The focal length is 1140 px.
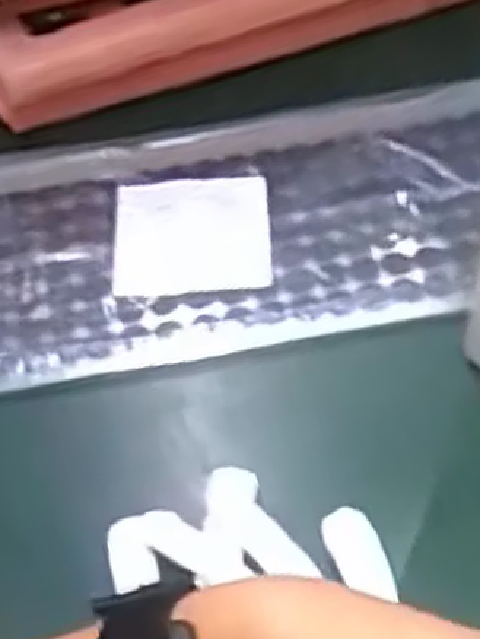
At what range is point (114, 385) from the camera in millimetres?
485

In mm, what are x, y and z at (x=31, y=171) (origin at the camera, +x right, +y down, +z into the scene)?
(-100, -70, 571)

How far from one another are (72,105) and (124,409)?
0.18 metres

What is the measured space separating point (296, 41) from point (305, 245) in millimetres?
140

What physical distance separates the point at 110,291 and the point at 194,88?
14.7 centimetres

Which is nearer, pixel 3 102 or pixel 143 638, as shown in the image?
pixel 143 638

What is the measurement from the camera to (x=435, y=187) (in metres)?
0.54

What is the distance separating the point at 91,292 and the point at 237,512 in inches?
5.44

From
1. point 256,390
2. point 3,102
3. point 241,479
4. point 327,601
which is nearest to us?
point 327,601

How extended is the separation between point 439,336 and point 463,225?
6.3 cm

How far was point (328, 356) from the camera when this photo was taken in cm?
48.9

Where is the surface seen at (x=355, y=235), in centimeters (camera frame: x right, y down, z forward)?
(5.3, -3.8, 53.0)

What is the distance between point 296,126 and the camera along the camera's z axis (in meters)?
0.58

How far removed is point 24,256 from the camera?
1.753ft

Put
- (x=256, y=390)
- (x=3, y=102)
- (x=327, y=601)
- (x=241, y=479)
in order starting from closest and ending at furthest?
1. (x=327, y=601)
2. (x=241, y=479)
3. (x=256, y=390)
4. (x=3, y=102)

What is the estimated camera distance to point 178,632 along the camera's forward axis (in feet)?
1.00

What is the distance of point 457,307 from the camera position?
495 mm

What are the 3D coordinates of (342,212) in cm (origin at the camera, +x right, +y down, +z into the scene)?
(4.8, -4.9, 54.0)

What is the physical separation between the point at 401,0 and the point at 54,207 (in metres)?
0.21

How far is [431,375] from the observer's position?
1.571 ft

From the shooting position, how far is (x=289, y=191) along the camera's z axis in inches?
21.57

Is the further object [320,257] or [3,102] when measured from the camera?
[3,102]

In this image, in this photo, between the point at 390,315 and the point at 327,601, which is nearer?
the point at 327,601
